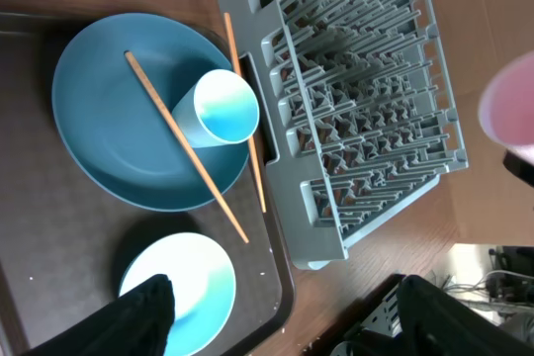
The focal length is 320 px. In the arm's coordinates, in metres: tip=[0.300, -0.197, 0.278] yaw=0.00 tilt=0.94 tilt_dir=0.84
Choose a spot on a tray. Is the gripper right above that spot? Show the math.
Tray: pixel (52, 242)
Going straight down, the gripper lands at: (81, 254)
Gap right in the picture ≈ -0.023 m
Gap up in the picture ≈ 0.011 m
Picture right, in the arm's axes = (cos(yaw), sin(yaw)) = (cos(0.00), sin(0.00)) = (1.000, 0.000)
Picture up, in the arm's axes = (-sin(yaw), cos(yaw)) = (0.000, 1.000)
Move = gap right * picture right + gap up * picture up = -0.023 * (1.000, 0.000) + 0.011 * (0.000, 1.000) = (-0.023, 0.011) m
New position = tip + move = (0.300, -0.197) + (-0.023, 0.011) = (0.277, -0.186) m
Distance to move = sqrt((-0.023)^2 + 0.011^2) = 0.025 m
Lined up (within 0.02 m)? 0.025 >= 0.02, so no
